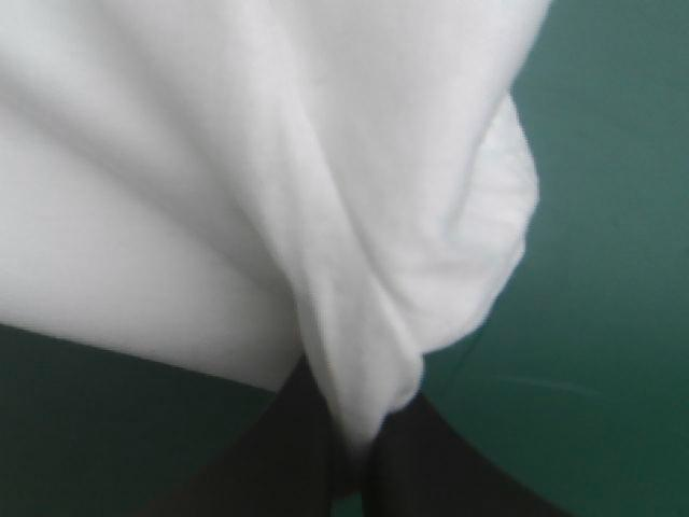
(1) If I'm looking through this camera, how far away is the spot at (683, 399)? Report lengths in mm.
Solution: 151 millimetres.
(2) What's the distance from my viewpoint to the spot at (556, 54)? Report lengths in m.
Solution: 0.134 metres.
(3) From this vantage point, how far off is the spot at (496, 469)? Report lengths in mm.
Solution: 71 millimetres.
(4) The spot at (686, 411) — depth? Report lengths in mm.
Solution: 152 millimetres.
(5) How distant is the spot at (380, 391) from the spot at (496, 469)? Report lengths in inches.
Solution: 1.0 inches.
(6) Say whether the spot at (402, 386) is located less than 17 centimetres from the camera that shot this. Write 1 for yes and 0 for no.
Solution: 1
